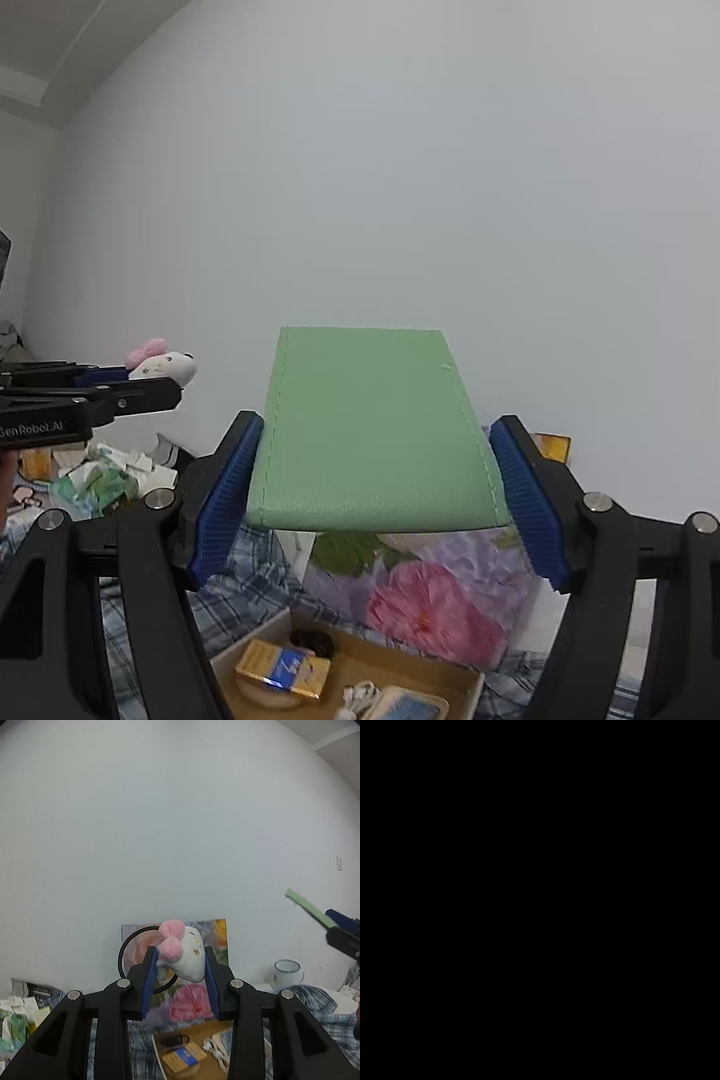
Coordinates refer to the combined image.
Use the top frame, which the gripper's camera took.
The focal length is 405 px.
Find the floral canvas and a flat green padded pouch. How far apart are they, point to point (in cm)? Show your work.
Floral canvas: pixel (442, 592), depth ≈ 38.7 cm
Flat green padded pouch: pixel (376, 434), depth ≈ 11.6 cm
Gap across the image ≈ 29.9 cm
Depth gap = 38.7 − 11.6 = 27.1 cm
Distance = √(gap across the image² + depth gap²) = √(29.9² + 27.1²) = 40.4 cm
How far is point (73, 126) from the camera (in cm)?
184.0
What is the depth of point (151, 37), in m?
1.36
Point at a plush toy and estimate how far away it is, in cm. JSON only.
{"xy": [166, 365], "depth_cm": 21.2}
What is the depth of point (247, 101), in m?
0.83
